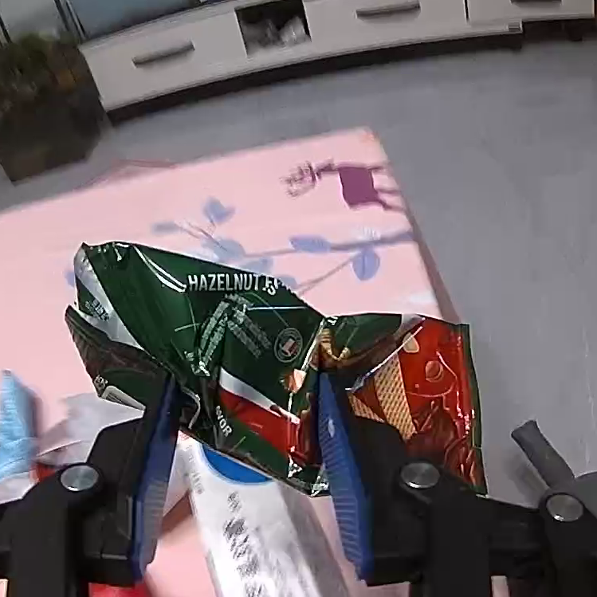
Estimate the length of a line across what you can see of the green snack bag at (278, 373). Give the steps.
True size ≈ 4.3 cm
Endpoints: (254, 467), (298, 297)
Apparent size = sqrt((298 - 254)^2 + (467 - 297)^2) = 176 px
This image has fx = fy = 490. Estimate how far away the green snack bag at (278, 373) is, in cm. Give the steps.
Depth = focal length * true size / apparent size = 490 * 4.3 / 176 = 12.0 cm
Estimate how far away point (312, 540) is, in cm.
18.7
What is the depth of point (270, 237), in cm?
37.9
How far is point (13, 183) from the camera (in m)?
1.827
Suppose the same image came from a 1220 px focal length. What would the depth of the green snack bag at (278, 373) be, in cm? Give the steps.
Depth = focal length * true size / apparent size = 1220 * 4.3 / 176 = 29.8 cm
